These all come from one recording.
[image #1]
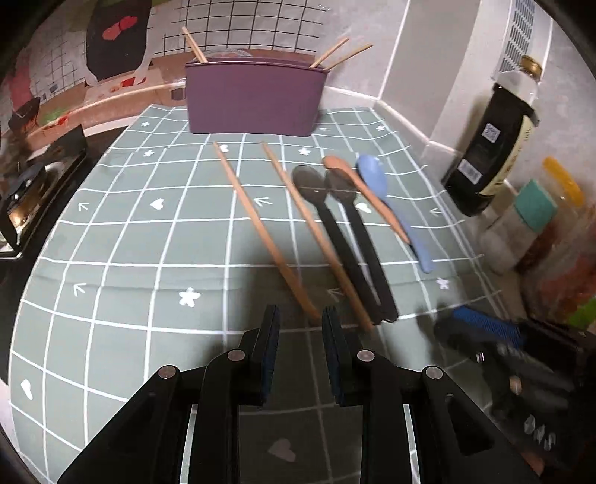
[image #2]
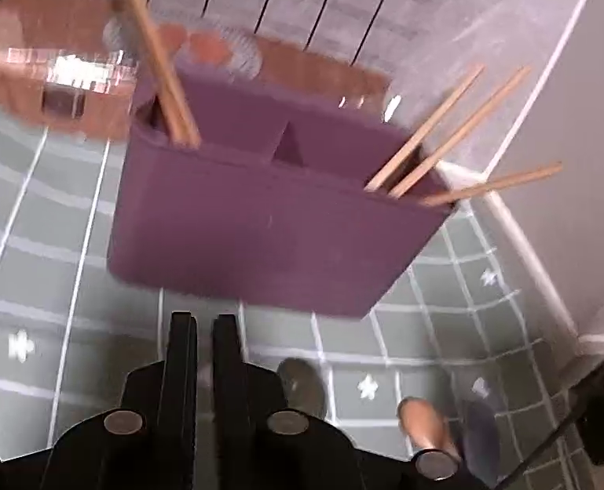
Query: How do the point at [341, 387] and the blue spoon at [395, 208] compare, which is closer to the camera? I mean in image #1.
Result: The point at [341, 387]
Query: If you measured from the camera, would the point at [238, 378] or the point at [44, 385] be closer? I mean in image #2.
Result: The point at [238, 378]
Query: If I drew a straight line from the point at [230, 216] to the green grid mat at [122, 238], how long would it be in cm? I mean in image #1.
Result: 9.7 cm
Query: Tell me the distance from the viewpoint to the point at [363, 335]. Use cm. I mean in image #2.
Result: 32.2 cm
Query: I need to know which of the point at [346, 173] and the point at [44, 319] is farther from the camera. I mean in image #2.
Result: The point at [346, 173]
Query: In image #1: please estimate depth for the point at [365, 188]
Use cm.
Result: 22.9 cm
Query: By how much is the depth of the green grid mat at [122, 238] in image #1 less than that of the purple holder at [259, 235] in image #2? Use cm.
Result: 10.6 cm
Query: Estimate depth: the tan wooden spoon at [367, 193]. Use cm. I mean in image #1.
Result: 22.6 cm
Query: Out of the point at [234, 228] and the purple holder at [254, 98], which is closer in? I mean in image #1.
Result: The point at [234, 228]
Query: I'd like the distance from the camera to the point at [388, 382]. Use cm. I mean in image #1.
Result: 6.3 cm
